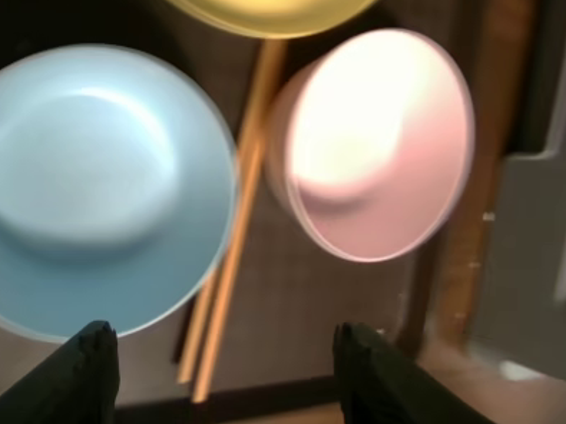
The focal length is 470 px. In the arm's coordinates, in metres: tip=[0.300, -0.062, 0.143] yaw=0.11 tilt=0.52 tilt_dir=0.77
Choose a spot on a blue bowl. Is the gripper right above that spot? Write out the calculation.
Blue bowl: pixel (80, 185)
Where the gripper would land: (97, 205)
Offset right in the picture ≈ -0.008 m
Offset up in the picture ≈ 0.011 m
Picture right, in the arm's axes = (cos(yaw), sin(yaw)) = (cos(0.11), sin(0.11)) = (0.994, 0.110)
Picture up, in the arm's axes = (-sin(yaw), cos(yaw)) = (-0.110, 0.994)
Move = offset right · picture right + offset up · picture up = -0.008 · (0.994, 0.110) + 0.011 · (-0.110, 0.994) = (-0.009, 0.010) m
New position = tip + move = (0.300, -0.062) + (-0.009, 0.010) = (0.291, -0.052) m
Length of the move = √((-0.009)² + 0.010²) = 0.013 m
Lined up (within 0.02 m)? 0.013 < 0.02, so yes
